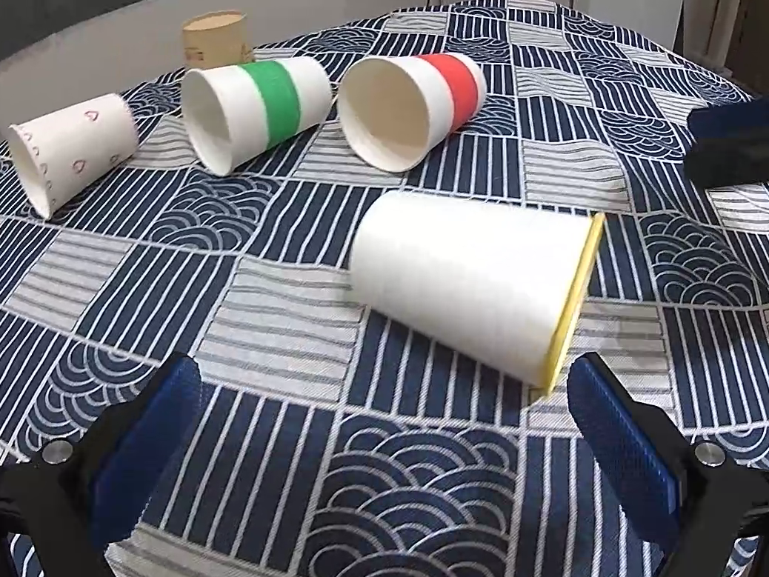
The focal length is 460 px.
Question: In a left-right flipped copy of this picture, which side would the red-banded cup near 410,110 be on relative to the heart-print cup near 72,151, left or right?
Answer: Left

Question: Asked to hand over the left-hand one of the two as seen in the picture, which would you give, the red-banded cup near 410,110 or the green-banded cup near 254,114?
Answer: The green-banded cup

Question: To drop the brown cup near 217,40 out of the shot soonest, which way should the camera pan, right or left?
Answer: Right

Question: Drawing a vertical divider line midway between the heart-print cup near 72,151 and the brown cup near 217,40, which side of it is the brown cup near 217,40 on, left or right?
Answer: Right

